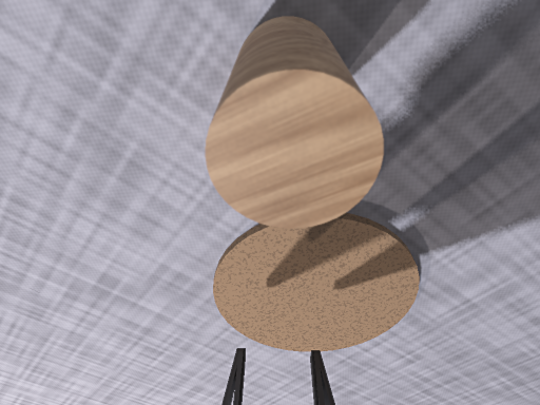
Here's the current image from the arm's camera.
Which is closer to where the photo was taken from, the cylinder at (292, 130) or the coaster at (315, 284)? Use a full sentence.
Looking at the cylinder at (292, 130) and the coaster at (315, 284), the camera sits closer to the cylinder.
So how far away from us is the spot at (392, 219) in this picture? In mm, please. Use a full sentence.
Seen from the camera, the spot at (392, 219) lies at a depth of 125 mm.
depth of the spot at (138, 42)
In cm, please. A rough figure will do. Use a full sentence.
The spot at (138, 42) sits 9 cm from the camera.
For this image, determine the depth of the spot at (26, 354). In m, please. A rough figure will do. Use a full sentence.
Measured from the camera, the spot at (26, 354) is 0.19 m away.
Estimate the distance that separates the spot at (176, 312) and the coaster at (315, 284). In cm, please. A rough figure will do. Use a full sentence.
Between the spot at (176, 312) and the coaster at (315, 284), the distance is 7 cm.
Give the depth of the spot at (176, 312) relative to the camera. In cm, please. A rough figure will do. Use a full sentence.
The camera sees the spot at (176, 312) at a depth of 16 cm.
